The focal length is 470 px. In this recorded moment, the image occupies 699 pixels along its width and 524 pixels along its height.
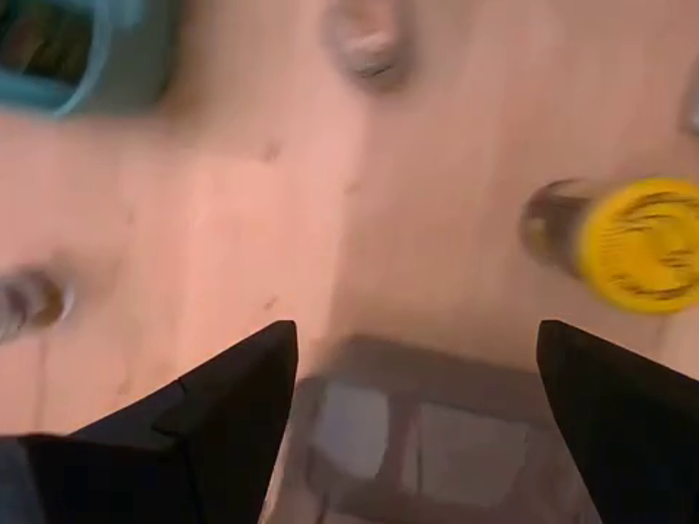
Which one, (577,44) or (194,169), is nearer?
(577,44)

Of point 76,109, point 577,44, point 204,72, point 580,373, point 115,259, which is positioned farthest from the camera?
point 115,259

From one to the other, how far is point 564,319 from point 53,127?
0.326 m

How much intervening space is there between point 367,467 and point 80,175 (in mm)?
255

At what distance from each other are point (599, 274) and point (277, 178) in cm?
18.3

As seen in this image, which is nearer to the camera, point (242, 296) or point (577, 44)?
point (577, 44)

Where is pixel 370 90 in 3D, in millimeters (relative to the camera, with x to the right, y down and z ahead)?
(12, -95, 263)

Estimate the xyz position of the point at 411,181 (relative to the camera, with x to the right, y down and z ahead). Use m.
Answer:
(0.035, -0.046, 0.268)

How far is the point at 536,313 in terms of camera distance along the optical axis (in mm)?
270

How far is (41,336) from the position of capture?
31.6 cm

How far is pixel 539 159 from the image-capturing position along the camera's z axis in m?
0.257

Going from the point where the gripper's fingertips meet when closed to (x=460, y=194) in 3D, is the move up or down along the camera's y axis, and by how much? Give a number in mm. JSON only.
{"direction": "up", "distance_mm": 59}

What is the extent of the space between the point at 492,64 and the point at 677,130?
105mm

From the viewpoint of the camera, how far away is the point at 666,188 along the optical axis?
6.03 inches

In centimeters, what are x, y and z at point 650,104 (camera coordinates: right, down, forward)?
(16.1, -8.5, 24.4)

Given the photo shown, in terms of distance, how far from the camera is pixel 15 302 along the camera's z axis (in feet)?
0.886

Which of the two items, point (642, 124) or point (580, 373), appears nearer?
point (580, 373)

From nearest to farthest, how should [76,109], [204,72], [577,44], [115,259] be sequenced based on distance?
[76,109] < [577,44] < [204,72] < [115,259]

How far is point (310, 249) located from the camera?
0.927 feet

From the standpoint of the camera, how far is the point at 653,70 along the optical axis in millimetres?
241

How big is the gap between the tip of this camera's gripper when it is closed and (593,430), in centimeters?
4.0

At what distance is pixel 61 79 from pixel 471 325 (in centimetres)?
26.3

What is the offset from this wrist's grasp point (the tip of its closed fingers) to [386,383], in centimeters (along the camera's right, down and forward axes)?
(0.8, 5.5, 18.0)

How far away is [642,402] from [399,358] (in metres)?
0.220

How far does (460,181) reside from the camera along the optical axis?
26.4 cm

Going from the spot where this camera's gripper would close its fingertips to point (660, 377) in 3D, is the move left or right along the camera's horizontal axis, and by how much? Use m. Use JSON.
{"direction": "right", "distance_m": 0.034}

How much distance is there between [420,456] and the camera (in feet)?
0.966
